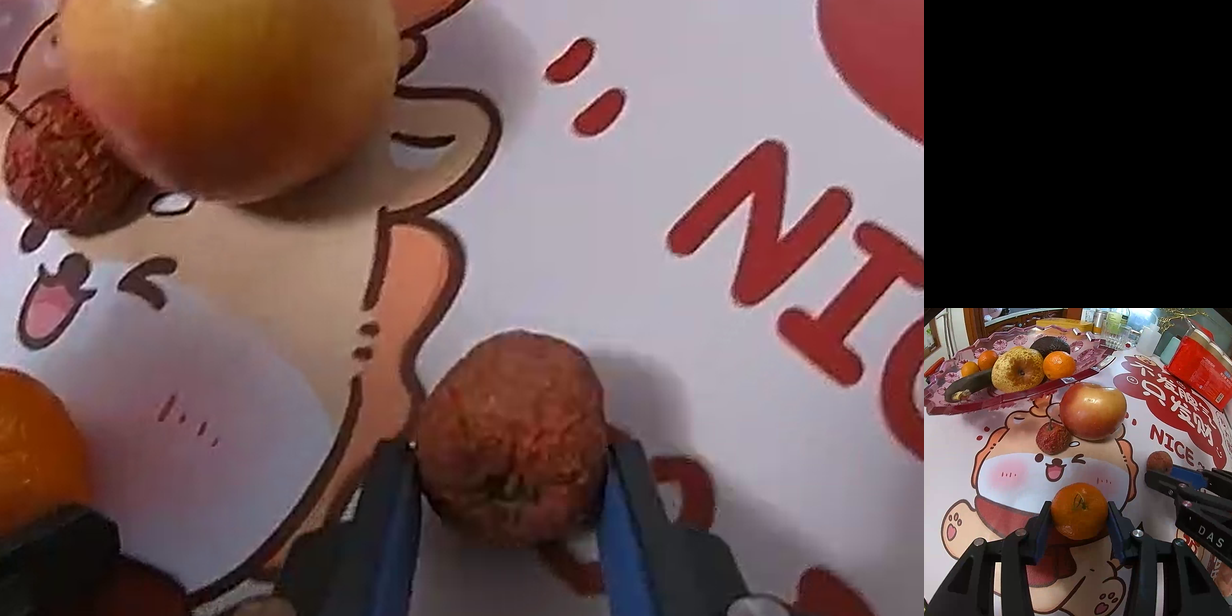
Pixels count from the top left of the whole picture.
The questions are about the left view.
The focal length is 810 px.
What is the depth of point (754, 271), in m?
0.141
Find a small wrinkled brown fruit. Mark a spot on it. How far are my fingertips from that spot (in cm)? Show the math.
Where the fingertips would meet: pixel (513, 477), depth ≈ 12.9 cm
Small wrinkled brown fruit: pixel (511, 441), depth ≈ 10.6 cm
Forward = object depth - fingertip depth = 10.6 - 12.9 = -2.3 cm
Right of the fingertips ≈ -0.1 cm
Down from the fingertips ≈ -1.2 cm
Distance = √(forward² + right² + down²) = √((-2.3)² + (-0.1)² + (-1.2)²) = 2.6 cm
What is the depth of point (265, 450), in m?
0.141
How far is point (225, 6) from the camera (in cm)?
11.7
